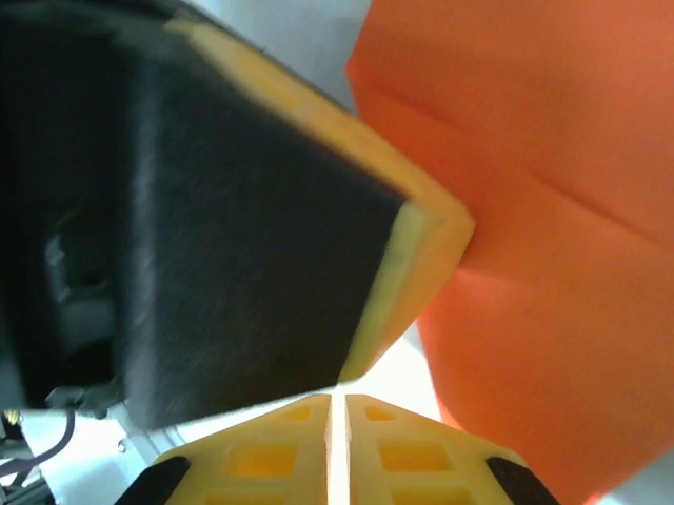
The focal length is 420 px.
Do you need to move left to be aligned with the orange sheet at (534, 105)? Answer yes or no.

No

Along the gripper's forward direction, how far do the fingertips have left to the orange sheet? No need to be exact.

Approximately 0.01 m

